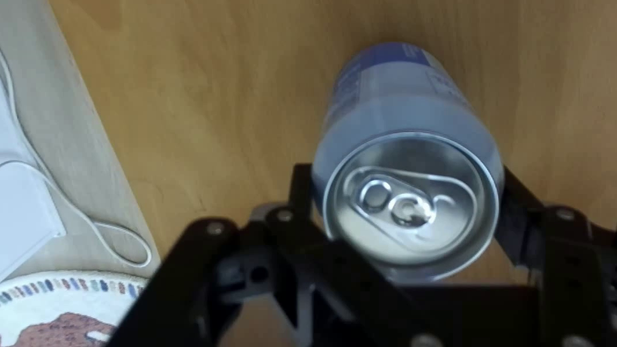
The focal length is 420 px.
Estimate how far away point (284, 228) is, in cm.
11.5
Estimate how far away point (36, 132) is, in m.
0.89
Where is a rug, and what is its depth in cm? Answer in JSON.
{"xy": [76, 313], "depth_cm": 105.2}
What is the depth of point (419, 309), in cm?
7.8
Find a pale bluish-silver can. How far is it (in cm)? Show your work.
Pixel: (406, 109)
Opposite edges: (320, 140), (501, 190)
Size in the image = sqrt((501 - 320)**2 + (190 - 140)**2) = 188 px
Physical size ~ 6.3 cm
Depth = focal length * physical size / size in the image = 420 * 6.3 / 188 = 14.1 cm
